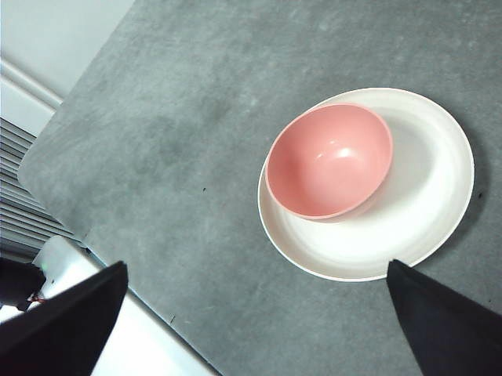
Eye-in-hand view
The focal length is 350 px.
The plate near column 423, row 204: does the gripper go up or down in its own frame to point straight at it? To aim directly at the plate near column 423, row 204, the end effector must shift, in its own frame, down.
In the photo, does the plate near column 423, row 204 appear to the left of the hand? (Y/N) N
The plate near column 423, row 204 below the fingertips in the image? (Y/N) N.
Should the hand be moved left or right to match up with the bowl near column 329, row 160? Aligning the TCP with the bowl near column 329, row 160 requires a shift to the right.
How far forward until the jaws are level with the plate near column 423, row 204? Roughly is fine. The remaining forward travel before the fingers are even with the plate near column 423, row 204 is 7 inches.
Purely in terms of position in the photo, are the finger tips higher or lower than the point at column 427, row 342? The finger tips are higher in the photo.
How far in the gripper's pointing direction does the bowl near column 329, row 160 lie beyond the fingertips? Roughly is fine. The fingertips would come level with the bowl near column 329, row 160 after a forward move of 10 inches.
